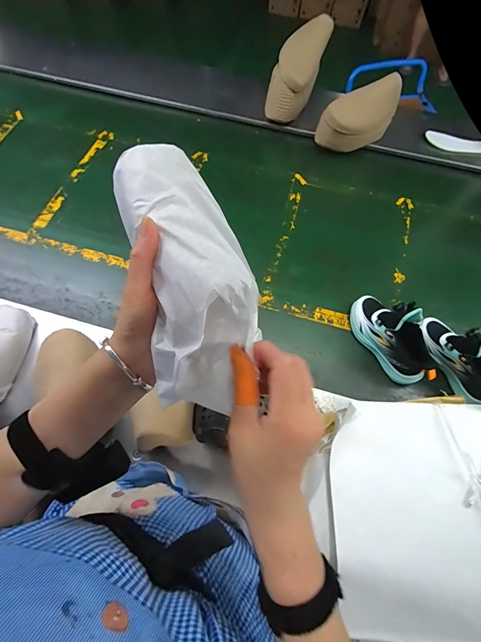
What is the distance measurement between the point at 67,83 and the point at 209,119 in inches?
19.85

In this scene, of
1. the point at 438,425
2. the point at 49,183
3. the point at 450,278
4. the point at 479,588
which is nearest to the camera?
the point at 479,588

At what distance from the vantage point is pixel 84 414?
27.2cm

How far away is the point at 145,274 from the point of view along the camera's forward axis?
10.23 inches

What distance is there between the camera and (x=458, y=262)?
2.645ft

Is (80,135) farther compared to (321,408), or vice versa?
(80,135)

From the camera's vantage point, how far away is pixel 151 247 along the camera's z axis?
0.255 metres

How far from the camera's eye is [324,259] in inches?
31.29

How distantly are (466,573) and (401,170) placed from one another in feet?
3.032

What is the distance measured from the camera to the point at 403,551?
49.1cm

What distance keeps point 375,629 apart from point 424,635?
0.066m

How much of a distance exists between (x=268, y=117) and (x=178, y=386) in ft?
3.153

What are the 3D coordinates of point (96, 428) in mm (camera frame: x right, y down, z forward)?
(-127, 95, 281)

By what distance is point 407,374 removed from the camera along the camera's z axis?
2.045ft

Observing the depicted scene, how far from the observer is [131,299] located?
26.0cm

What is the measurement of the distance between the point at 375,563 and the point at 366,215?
769 millimetres

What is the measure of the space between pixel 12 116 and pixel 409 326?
1.253 m

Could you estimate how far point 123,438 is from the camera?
56.4 centimetres

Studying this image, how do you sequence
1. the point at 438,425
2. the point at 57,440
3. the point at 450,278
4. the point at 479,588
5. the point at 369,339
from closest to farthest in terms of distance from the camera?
the point at 57,440 → the point at 479,588 → the point at 438,425 → the point at 369,339 → the point at 450,278

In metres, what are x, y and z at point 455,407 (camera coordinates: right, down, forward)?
(0.374, 0.151, 0.556)

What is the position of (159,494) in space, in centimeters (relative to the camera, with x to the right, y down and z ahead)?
(-10.1, 21.7, 39.9)

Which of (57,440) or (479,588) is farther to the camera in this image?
(479,588)

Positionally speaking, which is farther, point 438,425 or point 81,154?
point 81,154
